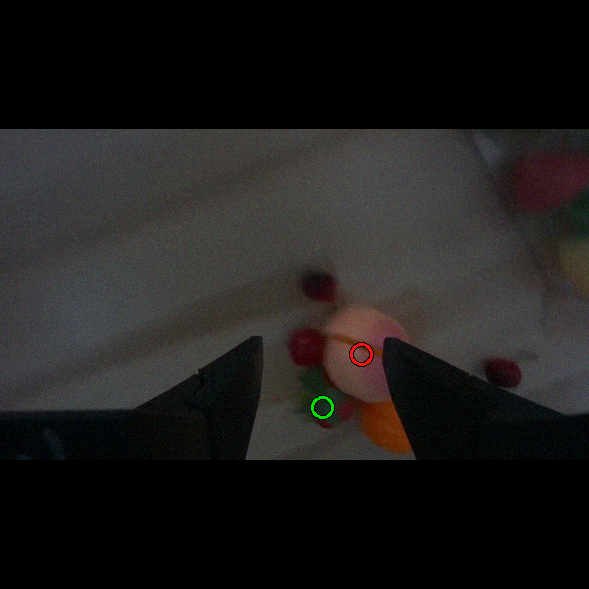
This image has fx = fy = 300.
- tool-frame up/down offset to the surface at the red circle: 3cm down
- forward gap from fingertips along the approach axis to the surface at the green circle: 5cm
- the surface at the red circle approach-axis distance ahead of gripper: 4cm
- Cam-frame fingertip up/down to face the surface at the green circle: down
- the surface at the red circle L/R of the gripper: right
